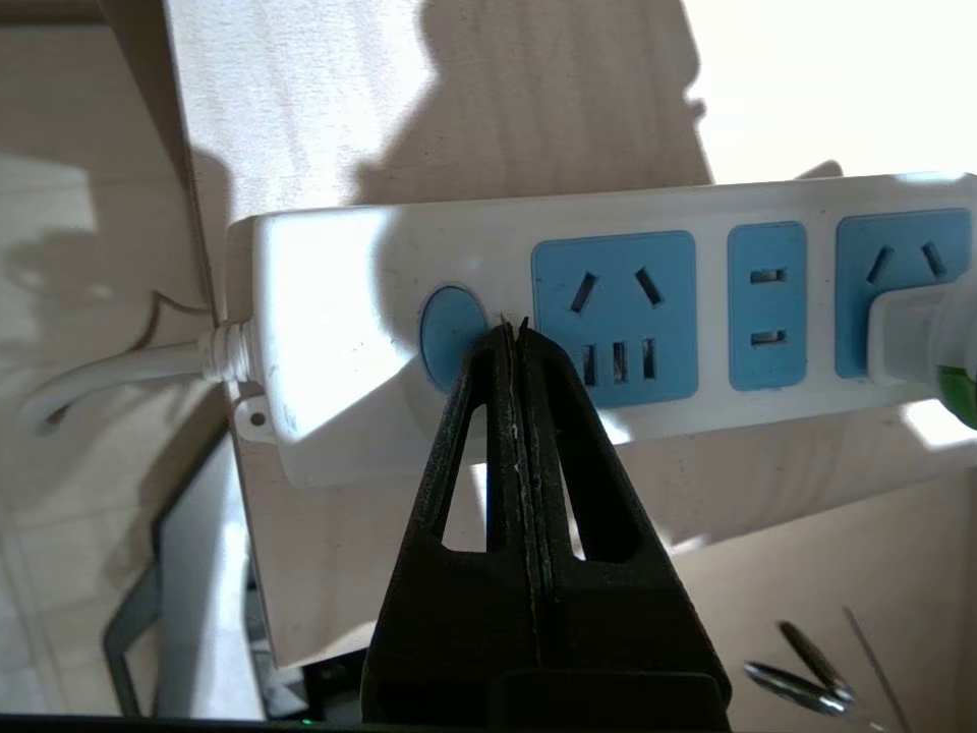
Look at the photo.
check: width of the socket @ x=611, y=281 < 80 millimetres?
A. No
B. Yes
B
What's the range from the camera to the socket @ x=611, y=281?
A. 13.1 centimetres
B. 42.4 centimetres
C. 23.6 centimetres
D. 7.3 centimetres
A
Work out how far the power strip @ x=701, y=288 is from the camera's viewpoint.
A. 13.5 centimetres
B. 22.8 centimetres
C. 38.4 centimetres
A
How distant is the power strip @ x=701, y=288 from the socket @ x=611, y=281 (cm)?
2.0 centimetres
